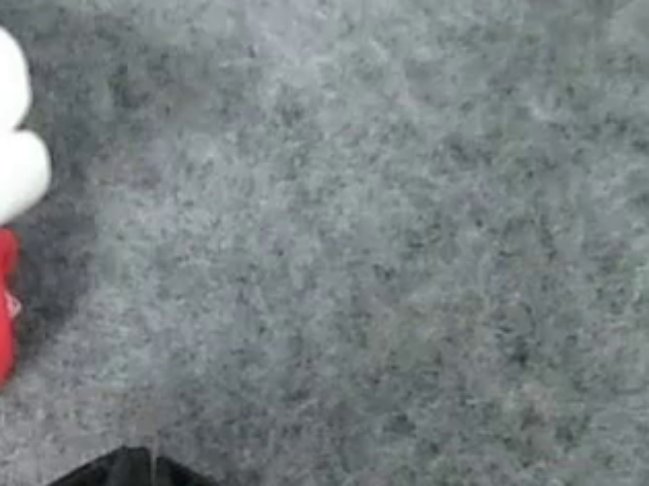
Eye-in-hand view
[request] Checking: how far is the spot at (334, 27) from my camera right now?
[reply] 15.0 cm
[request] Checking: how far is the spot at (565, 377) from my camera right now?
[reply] 14.3 cm
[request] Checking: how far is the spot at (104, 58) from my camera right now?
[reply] 14.5 cm
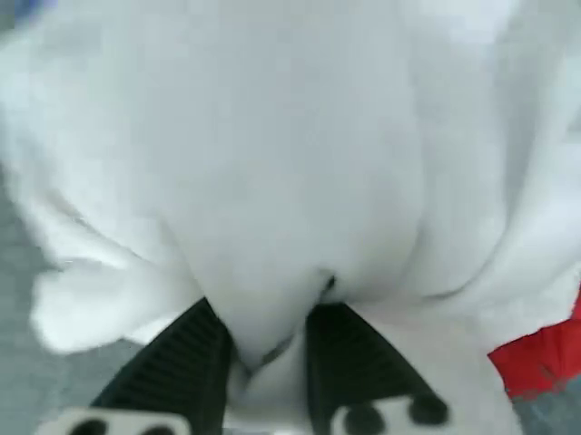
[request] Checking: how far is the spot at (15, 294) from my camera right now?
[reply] 27.2 cm
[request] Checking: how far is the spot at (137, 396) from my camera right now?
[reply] 8.3 cm
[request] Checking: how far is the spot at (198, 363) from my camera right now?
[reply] 9.5 cm
